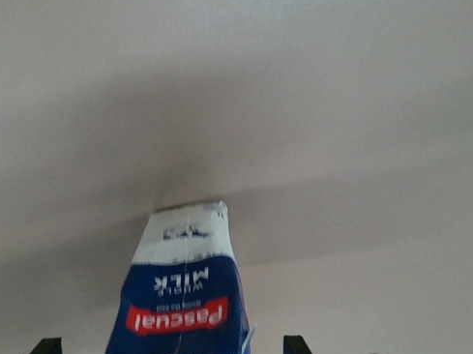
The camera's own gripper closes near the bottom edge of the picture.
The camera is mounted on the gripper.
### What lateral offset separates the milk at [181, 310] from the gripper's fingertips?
Around 0.1 inches to the right.

